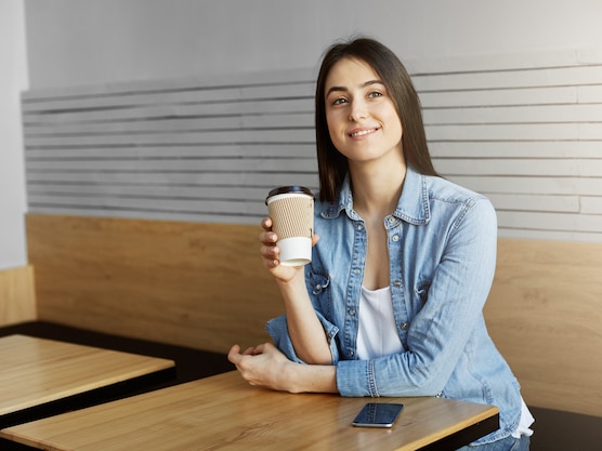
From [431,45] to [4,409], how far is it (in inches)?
64.0

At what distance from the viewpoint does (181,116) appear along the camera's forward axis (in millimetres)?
3439

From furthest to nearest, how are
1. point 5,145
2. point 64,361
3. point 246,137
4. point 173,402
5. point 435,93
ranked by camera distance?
point 5,145, point 246,137, point 435,93, point 64,361, point 173,402

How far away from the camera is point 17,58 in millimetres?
3969

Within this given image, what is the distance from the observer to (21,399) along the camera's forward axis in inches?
77.5

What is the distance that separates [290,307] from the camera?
1938 millimetres

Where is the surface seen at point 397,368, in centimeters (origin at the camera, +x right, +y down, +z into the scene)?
(19, 29, 180)

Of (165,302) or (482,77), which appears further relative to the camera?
(165,302)

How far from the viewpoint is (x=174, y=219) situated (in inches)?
139

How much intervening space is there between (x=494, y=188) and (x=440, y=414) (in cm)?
114

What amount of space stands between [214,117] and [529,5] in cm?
128

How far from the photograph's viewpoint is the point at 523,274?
8.43ft

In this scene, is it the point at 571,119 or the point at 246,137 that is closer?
the point at 571,119

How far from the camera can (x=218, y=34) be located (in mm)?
3318

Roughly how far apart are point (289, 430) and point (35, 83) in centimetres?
285

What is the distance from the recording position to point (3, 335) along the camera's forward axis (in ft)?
12.1

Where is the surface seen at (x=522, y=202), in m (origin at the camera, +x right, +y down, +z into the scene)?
(0.64, -0.07, 2.59)

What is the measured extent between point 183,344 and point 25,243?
1.01 m

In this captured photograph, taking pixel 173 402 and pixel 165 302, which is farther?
pixel 165 302

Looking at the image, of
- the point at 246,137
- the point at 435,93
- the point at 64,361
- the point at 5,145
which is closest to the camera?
the point at 64,361

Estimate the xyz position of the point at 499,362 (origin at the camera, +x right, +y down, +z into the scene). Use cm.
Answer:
(44, 31, 201)

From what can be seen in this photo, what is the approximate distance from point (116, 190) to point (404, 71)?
6.49ft

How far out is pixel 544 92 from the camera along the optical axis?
252 cm
